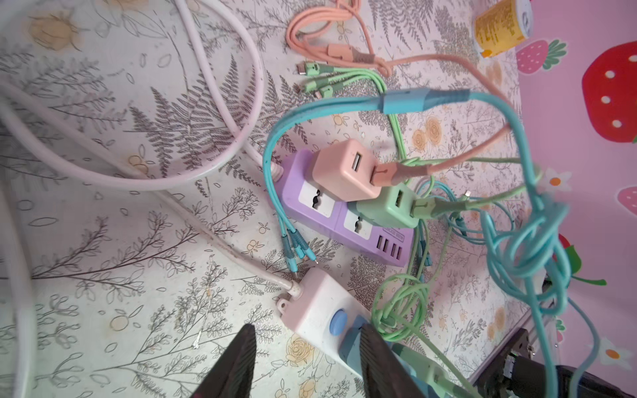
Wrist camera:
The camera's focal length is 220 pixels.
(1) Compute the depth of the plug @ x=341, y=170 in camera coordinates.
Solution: 0.141 meters
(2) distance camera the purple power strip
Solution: 0.222 meters
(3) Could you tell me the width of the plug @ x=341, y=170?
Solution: 0.052 meters
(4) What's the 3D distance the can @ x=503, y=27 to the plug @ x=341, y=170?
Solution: 0.460 meters
